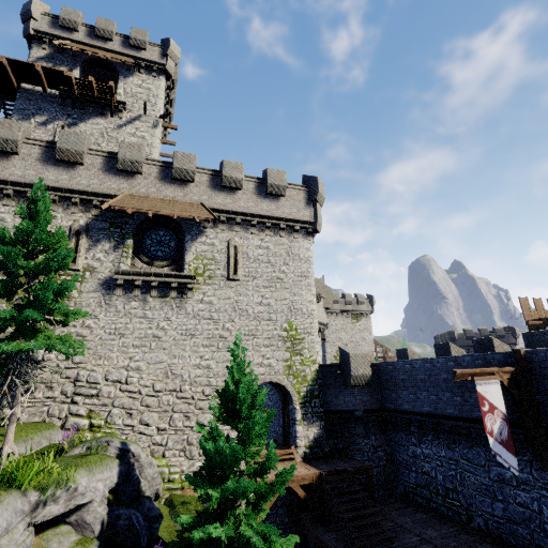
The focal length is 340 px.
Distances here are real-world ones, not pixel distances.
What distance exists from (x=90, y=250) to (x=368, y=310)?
50.7 metres

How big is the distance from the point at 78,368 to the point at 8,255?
21.2 ft

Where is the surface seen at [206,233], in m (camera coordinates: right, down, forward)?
(-4.13, -2.50, 21.01)

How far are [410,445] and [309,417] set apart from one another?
18.2 ft

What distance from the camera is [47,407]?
15725 millimetres

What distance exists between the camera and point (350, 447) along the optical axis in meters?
19.9

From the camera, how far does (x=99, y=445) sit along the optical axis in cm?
1218

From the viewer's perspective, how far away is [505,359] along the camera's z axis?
13.3 meters

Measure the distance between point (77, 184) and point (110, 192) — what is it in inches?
65.5

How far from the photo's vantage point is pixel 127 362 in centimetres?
1780

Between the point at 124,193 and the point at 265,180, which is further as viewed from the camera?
the point at 265,180

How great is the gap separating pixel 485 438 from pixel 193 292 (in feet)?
51.1

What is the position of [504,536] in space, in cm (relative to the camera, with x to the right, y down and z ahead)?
(900, 1020, 1359)

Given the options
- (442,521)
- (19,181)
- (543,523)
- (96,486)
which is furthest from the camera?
(19,181)

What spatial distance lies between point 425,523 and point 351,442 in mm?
5168

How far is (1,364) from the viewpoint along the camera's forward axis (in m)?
12.7

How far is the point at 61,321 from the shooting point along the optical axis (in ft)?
49.8

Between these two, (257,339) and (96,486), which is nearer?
(96,486)

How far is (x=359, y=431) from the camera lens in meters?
19.6

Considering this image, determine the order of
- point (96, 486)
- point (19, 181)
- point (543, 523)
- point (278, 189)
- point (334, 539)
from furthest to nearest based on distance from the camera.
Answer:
point (278, 189) → point (19, 181) → point (334, 539) → point (543, 523) → point (96, 486)

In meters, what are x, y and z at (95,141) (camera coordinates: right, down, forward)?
(-13.44, -10.04, 25.90)

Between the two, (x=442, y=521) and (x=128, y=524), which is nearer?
(x=128, y=524)

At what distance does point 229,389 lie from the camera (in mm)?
11802
